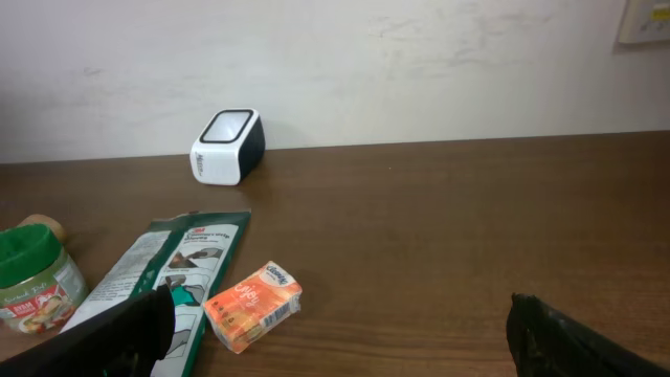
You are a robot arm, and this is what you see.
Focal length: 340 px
**Question:** Give an estimate of the overall length of the orange packet seen at [245, 310].
**Answer:** The true length of the orange packet seen at [245, 310], not its pixel size, is 76 millimetres.

**Question:** Width across the orange packet seen at [245, 310], please.
**Answer:** The real width of the orange packet seen at [245, 310] is roughly 49 millimetres.

**Question:** Depth reading at the orange packet seen at [245, 310]?
**Answer:** The orange packet seen at [245, 310] appears at a camera distance of 282 millimetres.

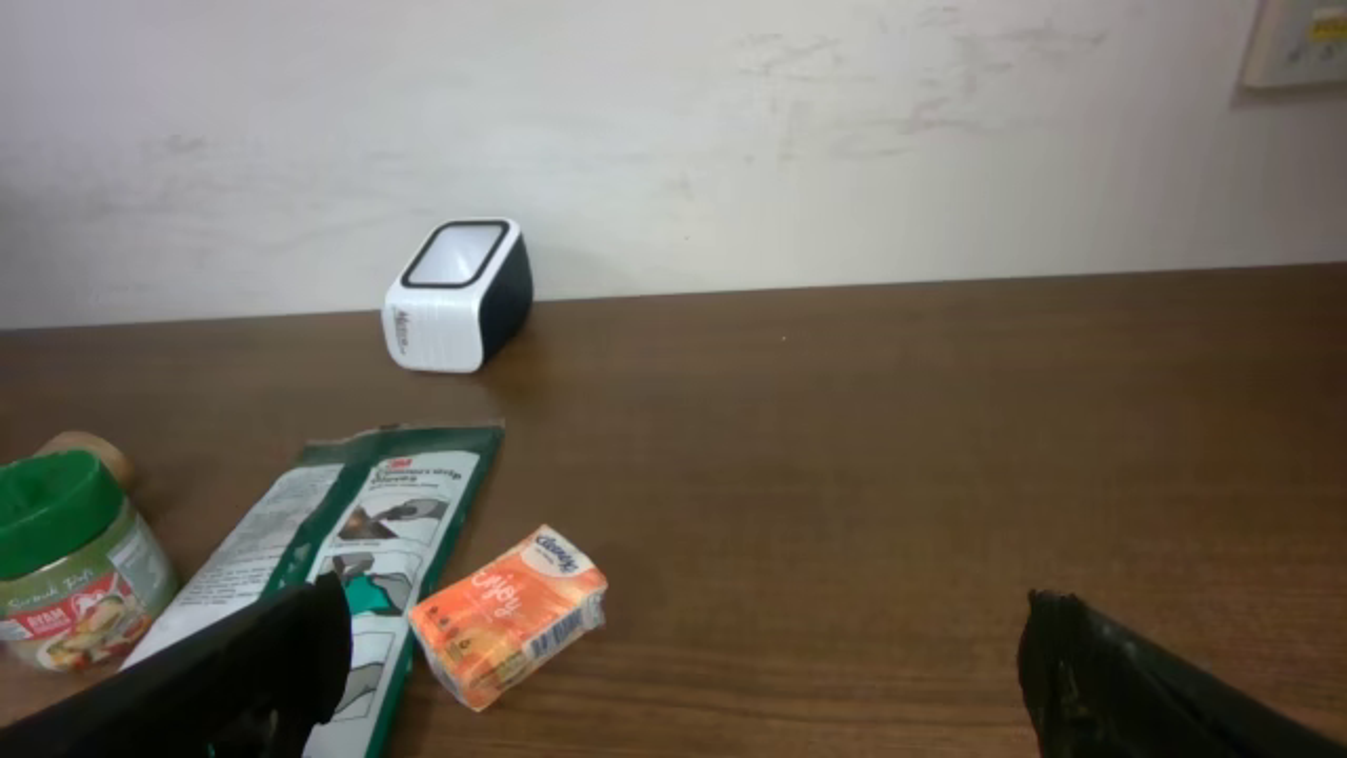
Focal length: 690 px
**Question:** Depth reading at the orange packet seen at [497, 622]?
**Answer:** The orange packet seen at [497, 622] appears at a camera distance of 283 millimetres.

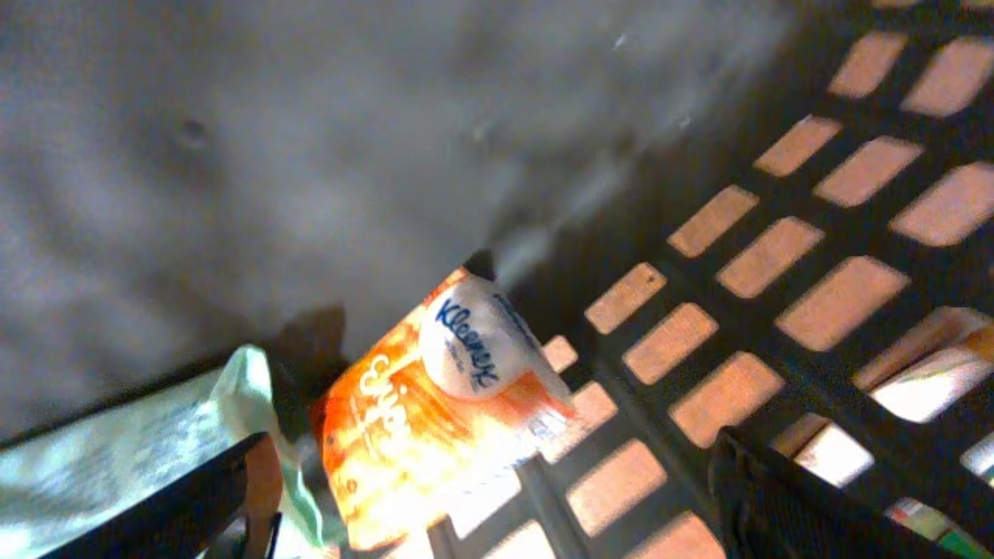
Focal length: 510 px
**Question:** Depth reading at the packet seen at [443, 409]?
**Answer:** The packet seen at [443, 409] appears at a camera distance of 142 millimetres.

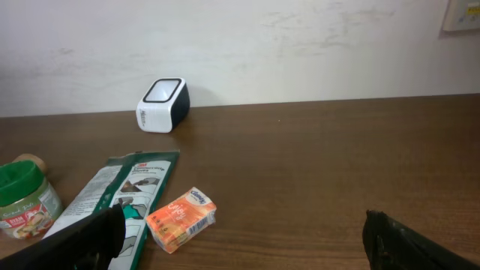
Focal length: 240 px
**Question:** Depth reading at the orange packet seen at [178, 220]?
**Answer:** The orange packet seen at [178, 220] appears at a camera distance of 283 millimetres.

